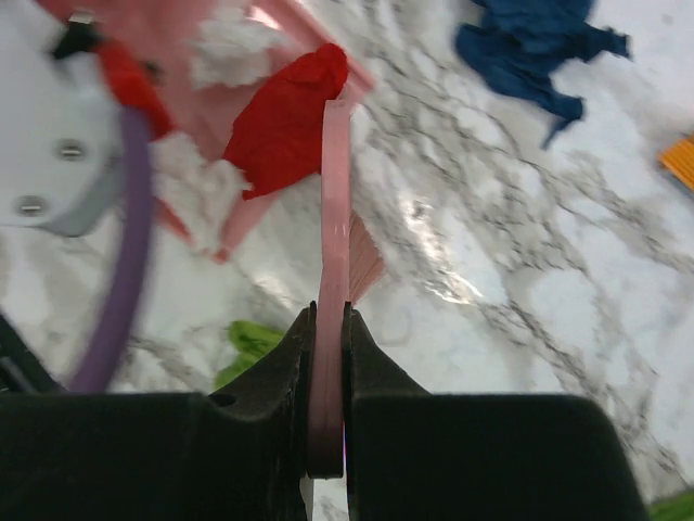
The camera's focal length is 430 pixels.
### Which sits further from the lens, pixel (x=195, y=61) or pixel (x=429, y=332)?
pixel (x=429, y=332)

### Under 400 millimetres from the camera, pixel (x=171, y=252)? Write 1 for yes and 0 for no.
1

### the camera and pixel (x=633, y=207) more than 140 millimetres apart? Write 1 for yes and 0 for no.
1

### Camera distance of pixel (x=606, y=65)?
249 millimetres

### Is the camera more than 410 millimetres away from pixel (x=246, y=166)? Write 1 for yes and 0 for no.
0

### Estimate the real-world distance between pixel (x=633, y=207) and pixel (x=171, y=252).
298 millimetres

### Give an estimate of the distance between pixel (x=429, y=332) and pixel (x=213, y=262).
151 millimetres

